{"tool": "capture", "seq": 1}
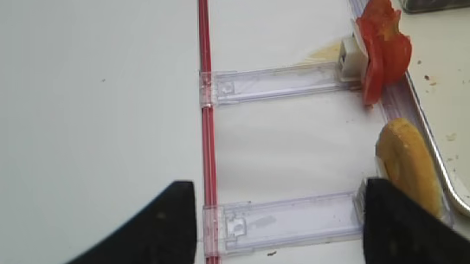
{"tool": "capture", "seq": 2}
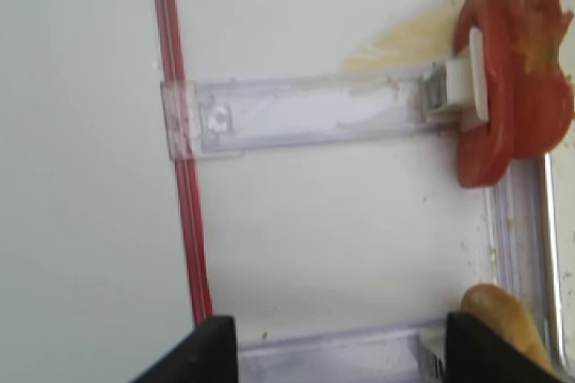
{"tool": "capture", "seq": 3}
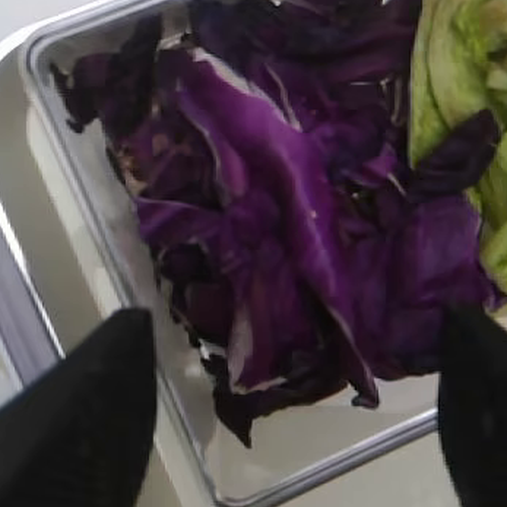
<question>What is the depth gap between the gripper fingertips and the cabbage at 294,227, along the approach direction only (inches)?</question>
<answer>3.0</answer>
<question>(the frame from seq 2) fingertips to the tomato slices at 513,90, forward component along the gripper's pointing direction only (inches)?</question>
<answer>5.5</answer>
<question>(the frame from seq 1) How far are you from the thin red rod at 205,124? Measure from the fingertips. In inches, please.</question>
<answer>10.7</answer>
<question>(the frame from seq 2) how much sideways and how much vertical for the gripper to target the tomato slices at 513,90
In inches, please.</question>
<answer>right 3.1, then up 1.7</answer>
